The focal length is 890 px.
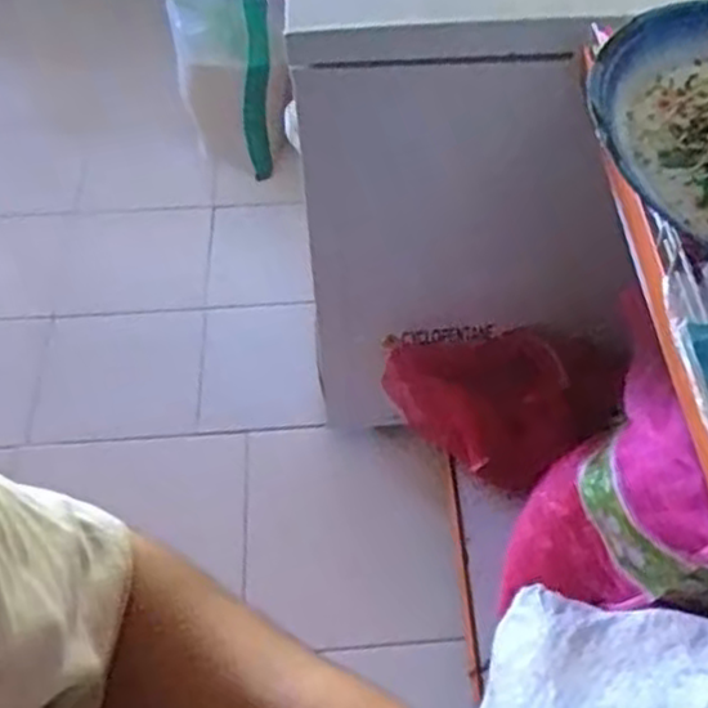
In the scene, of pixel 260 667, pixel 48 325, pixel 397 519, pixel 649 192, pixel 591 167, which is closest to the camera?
pixel 260 667

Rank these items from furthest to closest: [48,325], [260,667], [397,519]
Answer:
[48,325], [397,519], [260,667]

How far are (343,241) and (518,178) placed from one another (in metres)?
0.28

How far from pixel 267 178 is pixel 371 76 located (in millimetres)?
967

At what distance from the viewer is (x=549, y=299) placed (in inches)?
50.29

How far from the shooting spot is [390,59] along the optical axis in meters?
0.99

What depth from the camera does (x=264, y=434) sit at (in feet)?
5.33

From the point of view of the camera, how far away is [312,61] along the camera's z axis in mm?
980

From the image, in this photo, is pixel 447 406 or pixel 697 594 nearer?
pixel 697 594

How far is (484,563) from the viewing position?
1319 millimetres

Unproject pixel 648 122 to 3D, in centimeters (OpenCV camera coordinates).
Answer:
(26.8, -21.1, 78.5)

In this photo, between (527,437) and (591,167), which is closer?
(591,167)

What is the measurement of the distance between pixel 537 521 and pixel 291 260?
887 mm

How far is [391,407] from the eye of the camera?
1489 mm

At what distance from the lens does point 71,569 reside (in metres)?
0.34

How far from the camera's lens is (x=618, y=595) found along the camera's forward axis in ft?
3.54

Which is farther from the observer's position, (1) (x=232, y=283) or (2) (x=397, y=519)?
(1) (x=232, y=283)

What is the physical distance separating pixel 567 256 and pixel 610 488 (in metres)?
0.35

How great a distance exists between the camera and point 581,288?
49.07 inches

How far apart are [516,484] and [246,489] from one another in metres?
0.53

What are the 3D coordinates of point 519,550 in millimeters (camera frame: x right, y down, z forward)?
(223, 262, 1189)

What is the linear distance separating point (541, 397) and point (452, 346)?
0.511 ft

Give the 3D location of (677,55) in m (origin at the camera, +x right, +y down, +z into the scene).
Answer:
(0.314, -0.290, 0.834)
